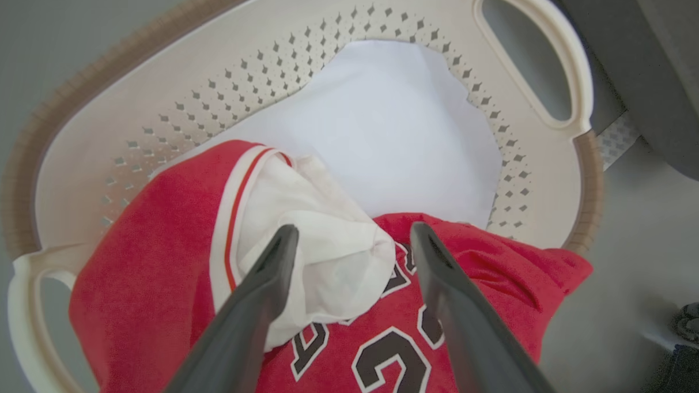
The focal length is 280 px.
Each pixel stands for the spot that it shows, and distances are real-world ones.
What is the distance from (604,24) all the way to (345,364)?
414 millimetres

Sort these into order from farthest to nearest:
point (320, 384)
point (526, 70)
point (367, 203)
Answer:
point (367, 203)
point (526, 70)
point (320, 384)

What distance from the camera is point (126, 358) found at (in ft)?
0.405

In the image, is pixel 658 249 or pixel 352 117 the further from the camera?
pixel 658 249

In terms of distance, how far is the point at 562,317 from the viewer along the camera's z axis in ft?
1.076

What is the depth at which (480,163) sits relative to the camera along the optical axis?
24.6 centimetres

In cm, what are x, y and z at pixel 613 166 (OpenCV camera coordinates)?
(34.2, -3.9, 35.2)

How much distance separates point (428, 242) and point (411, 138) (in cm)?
17.4

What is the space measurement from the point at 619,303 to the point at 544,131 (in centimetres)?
32.3

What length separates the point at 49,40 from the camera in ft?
0.883

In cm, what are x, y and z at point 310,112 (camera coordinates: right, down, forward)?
(-3.4, -7.5, 25.2)

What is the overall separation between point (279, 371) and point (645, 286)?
1.557ft

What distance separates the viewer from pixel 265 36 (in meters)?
0.185

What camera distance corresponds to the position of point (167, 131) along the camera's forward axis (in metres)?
0.194

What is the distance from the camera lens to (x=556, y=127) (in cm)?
18.0

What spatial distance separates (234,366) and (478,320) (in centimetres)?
5.6

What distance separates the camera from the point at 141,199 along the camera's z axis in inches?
6.93

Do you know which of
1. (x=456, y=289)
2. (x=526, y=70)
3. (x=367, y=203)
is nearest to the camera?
(x=456, y=289)

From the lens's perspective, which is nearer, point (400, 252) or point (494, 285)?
point (494, 285)

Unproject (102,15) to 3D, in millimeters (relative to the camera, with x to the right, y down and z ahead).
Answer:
(-252, -186, 279)

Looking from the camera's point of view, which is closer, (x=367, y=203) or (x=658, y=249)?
(x=367, y=203)

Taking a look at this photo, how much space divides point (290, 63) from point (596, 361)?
489 mm

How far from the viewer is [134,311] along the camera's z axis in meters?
0.137
